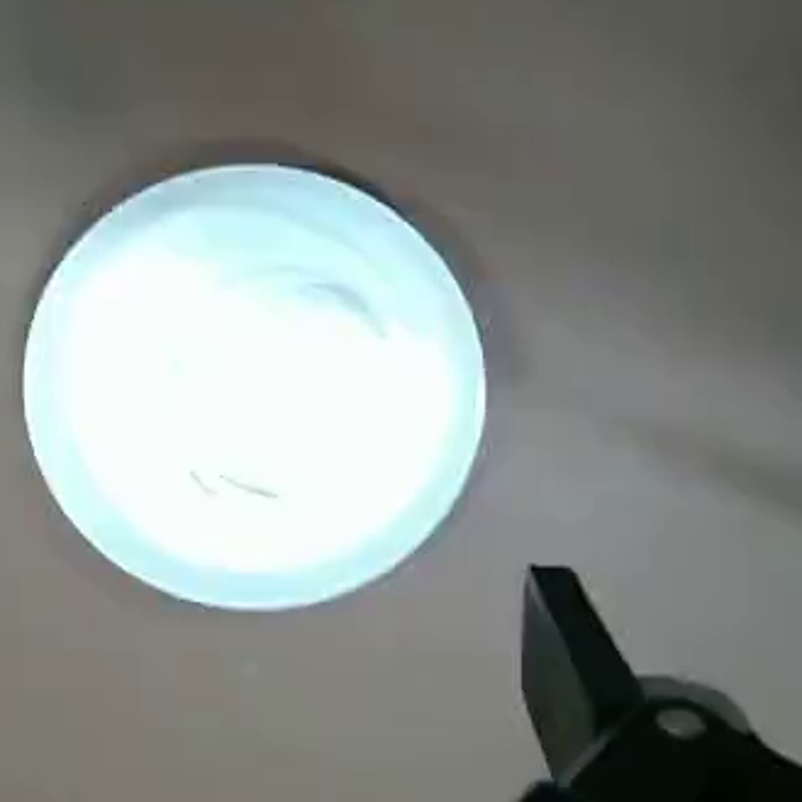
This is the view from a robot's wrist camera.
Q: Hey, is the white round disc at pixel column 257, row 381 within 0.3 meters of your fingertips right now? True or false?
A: True
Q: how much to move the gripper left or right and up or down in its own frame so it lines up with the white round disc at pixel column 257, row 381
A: Left: 0.014 meters, then down: 0.023 meters
